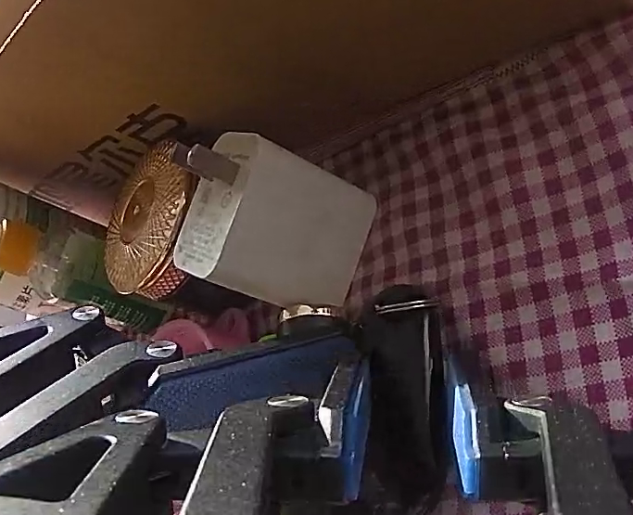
So how far away from us is point <159, 133> in this picture, in centimetres?
25.0
Which of point <100, 359> and the white charger is the camera farther from?
white charger
Could you estimate how far point <91, 500> is from the camera, in centimetres?
6.9
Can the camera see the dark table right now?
no
